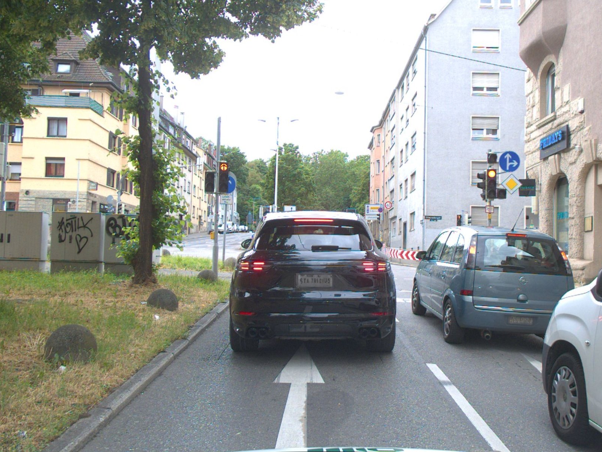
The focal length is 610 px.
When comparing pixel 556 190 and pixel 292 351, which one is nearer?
pixel 292 351

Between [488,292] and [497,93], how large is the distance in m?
32.9

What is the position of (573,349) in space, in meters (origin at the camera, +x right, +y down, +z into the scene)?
(2.18, 0.94, 4.79)

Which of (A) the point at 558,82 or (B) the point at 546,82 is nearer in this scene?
(A) the point at 558,82

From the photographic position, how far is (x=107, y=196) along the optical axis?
52850 mm

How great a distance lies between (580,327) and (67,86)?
174 feet

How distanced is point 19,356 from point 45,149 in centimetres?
4655

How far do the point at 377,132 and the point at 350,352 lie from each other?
61191mm

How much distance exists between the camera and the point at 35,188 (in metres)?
48.6

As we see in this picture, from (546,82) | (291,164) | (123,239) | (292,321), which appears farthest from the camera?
(291,164)

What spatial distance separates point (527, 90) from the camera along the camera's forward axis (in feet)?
64.2

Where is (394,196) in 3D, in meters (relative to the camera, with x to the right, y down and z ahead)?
(8.03, -2.37, 51.73)

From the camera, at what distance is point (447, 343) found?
320 inches

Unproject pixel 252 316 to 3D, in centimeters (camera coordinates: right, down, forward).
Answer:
(-53, 93, 662)

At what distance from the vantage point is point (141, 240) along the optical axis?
11.7 meters

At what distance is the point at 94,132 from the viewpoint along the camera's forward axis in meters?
49.6

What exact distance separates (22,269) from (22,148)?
42.1m

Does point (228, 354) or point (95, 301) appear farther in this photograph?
point (95, 301)

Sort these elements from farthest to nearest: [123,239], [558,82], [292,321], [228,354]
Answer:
1. [558,82]
2. [123,239]
3. [228,354]
4. [292,321]

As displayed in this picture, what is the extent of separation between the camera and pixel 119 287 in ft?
38.1

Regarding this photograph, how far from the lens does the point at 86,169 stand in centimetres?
4856

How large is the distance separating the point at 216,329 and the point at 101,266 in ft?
21.0

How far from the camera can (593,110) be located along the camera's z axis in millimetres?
14967
